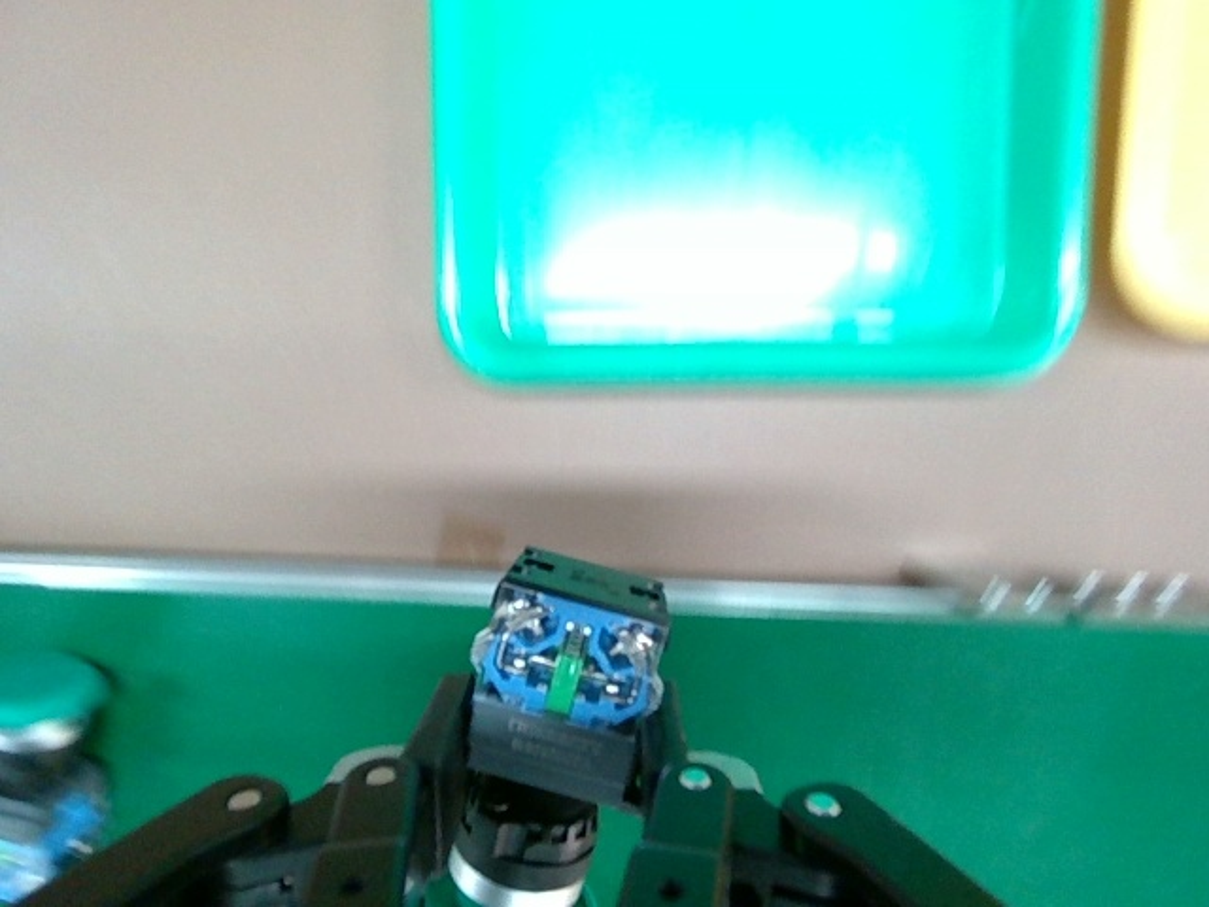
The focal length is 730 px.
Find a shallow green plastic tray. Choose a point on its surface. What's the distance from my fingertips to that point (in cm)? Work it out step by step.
Where the fingertips would meet: pixel (561, 723), depth ≈ 16.4 cm
Shallow green plastic tray: pixel (756, 350), depth ≈ 29.4 cm
Forward = object depth - fingertip depth = 29.4 - 16.4 = 13.0 cm
Right of the fingertips ≈ 7.0 cm
Down from the fingertips ≈ -10.2 cm
Total distance = sqrt(forward^2 + right^2 + down^2) = sqrt(13.0^2 + 7.0^2 + (-10.2)^2) = 17.9 cm
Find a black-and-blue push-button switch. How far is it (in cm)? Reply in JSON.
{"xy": [561, 684], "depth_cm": 13.1}
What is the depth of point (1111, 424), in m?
0.305
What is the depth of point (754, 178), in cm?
30.4
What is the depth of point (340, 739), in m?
0.263
